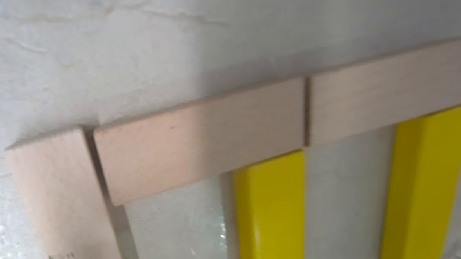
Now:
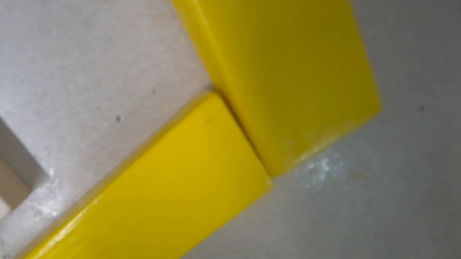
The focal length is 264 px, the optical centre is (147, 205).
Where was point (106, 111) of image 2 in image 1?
out of view
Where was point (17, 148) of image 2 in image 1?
out of view
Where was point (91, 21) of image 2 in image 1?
[204, 237]
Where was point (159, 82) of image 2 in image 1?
out of view
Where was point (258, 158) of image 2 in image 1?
out of view
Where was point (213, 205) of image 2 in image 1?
out of view
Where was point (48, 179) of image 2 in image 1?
out of view
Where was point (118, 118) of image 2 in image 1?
out of view
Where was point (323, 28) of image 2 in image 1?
out of view
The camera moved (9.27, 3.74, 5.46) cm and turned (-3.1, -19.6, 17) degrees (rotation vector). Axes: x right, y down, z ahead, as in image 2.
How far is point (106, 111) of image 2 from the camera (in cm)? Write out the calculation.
In image 1: out of view, so can't triangulate
Depth by eye: about 7.7 cm
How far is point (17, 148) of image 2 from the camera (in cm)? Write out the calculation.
In image 1: out of view, so can't triangulate
Depth by eye: about 8.0 cm
